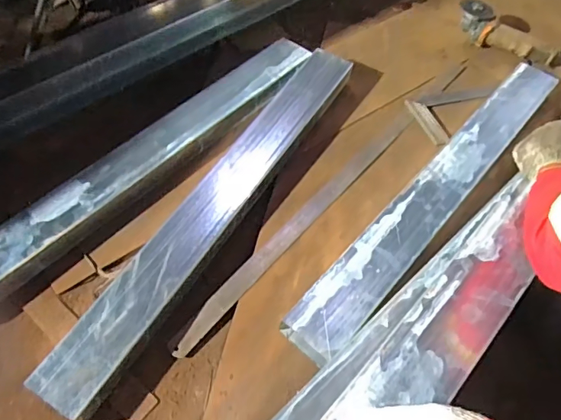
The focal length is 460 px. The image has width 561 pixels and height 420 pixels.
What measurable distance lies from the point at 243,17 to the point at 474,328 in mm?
952

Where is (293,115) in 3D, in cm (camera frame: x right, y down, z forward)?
(2.8, -21.0, 101.7)

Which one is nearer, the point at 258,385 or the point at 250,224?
the point at 258,385

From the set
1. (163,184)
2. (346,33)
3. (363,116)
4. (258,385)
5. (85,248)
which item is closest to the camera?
(258,385)

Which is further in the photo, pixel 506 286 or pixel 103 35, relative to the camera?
pixel 103 35

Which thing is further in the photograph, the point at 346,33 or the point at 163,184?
the point at 346,33

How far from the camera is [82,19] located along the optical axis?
120.2cm

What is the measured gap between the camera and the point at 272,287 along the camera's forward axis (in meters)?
0.821

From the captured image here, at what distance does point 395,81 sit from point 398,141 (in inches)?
7.98

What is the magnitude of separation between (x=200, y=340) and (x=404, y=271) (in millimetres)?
365

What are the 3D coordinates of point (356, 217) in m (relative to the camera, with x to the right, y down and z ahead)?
(0.150, 0.015, 0.922)

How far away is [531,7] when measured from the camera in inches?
57.40

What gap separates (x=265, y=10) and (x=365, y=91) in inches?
14.04

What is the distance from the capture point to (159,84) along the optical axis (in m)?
1.099

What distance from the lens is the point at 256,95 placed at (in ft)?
3.449

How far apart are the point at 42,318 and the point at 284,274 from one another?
1.388 ft

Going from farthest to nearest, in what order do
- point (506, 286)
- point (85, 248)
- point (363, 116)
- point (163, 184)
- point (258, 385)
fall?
point (363, 116) → point (163, 184) → point (85, 248) → point (258, 385) → point (506, 286)

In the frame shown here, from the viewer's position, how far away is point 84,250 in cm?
82.4

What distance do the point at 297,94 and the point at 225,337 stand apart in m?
0.573

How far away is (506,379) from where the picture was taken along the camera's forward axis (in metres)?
0.804

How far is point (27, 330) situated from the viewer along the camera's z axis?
2.460ft

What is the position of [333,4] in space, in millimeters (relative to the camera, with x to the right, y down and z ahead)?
(157, -619, 1383)

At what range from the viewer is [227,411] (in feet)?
2.330
